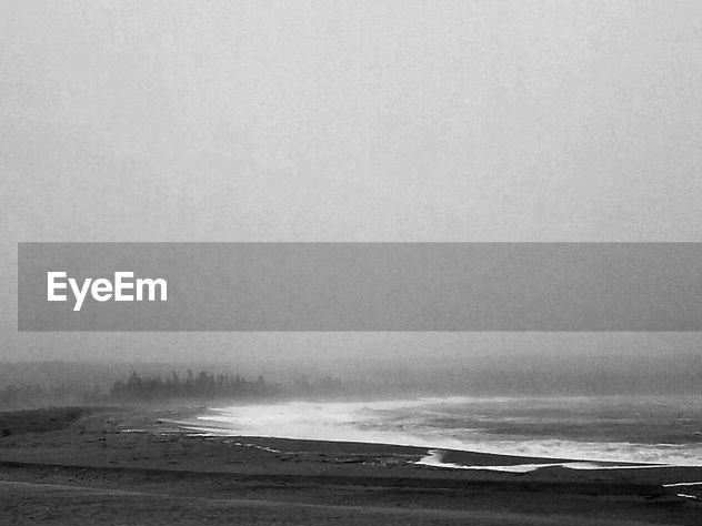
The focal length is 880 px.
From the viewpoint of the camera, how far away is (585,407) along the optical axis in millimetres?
79330

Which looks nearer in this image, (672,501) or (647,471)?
(672,501)

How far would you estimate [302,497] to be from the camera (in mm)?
29178

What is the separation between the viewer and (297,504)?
27.6 meters

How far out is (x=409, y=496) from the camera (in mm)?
28728

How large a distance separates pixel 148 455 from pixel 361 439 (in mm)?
12741

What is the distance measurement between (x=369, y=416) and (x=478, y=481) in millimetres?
42183

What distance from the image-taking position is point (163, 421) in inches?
2718

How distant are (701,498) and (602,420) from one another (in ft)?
121

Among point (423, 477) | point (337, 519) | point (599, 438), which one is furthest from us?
point (599, 438)

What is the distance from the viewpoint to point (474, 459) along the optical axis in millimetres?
38952

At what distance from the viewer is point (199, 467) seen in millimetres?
36868

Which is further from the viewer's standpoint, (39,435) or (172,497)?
(39,435)

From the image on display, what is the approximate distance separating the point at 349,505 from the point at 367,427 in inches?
1284

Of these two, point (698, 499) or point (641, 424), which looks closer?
point (698, 499)

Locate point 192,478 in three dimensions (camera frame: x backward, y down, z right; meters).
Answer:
(-33.85, 8.47, -6.18)

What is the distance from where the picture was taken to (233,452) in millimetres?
42106

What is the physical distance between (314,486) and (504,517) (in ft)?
27.8

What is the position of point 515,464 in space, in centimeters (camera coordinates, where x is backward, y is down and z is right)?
(-3697, 823, 659)

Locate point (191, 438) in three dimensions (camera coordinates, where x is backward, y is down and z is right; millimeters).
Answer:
(-49254, 10036, -9055)

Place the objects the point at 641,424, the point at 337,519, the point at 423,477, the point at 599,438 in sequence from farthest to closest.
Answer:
the point at 641,424, the point at 599,438, the point at 423,477, the point at 337,519

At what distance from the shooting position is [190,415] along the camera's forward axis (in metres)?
78.2

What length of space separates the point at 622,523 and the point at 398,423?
4024 cm
